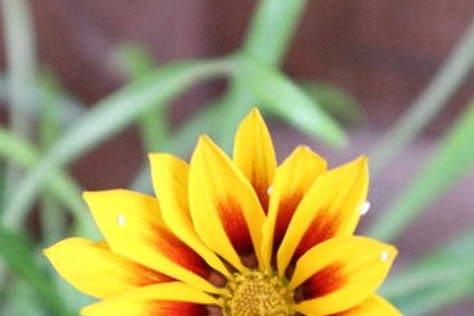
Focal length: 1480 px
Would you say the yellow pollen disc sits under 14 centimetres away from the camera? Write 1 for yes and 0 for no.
0
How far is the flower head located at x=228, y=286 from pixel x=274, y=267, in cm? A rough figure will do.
1 centimetre
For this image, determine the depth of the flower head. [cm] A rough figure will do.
31 centimetres
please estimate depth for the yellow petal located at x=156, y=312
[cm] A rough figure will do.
29 centimetres
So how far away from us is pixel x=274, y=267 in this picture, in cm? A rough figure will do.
31 centimetres
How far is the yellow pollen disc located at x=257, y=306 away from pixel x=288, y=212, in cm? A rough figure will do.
2 centimetres
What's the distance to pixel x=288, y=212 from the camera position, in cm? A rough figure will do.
29 centimetres
